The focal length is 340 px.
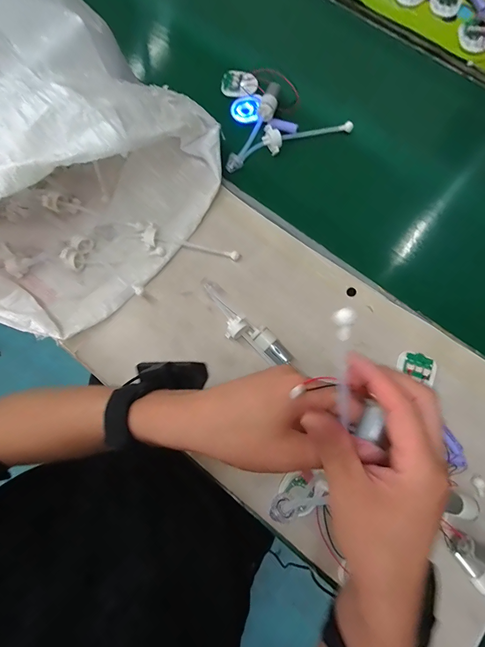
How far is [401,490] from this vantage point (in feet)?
0.635

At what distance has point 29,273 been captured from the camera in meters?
0.498

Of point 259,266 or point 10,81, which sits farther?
point 259,266

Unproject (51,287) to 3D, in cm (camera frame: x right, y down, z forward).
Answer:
(-29.1, -5.4, 51.3)

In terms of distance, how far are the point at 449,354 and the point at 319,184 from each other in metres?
0.345

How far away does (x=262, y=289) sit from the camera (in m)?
0.483

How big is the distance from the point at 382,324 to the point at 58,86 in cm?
46.6

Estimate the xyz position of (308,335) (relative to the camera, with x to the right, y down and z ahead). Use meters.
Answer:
(0.094, 0.017, 0.480)

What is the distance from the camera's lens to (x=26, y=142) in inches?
13.42

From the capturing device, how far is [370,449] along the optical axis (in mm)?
229

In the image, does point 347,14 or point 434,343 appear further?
point 347,14

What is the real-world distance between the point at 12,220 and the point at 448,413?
0.693 m

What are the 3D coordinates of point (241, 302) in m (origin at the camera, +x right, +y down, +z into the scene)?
(-0.002, -0.029, 0.477)

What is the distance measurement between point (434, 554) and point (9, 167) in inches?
26.60

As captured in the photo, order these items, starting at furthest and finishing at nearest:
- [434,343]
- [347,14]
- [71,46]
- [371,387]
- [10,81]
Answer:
[347,14] > [434,343] > [71,46] > [10,81] > [371,387]

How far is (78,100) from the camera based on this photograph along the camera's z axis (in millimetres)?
334

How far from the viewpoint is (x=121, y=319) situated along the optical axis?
0.482 meters

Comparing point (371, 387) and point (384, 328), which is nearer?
point (371, 387)

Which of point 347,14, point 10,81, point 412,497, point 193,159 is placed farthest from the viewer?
point 347,14

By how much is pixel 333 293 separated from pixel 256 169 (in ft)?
0.804

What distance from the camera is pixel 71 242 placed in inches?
19.47

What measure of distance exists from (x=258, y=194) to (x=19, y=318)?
1.326 feet

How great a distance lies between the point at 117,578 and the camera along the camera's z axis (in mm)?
299
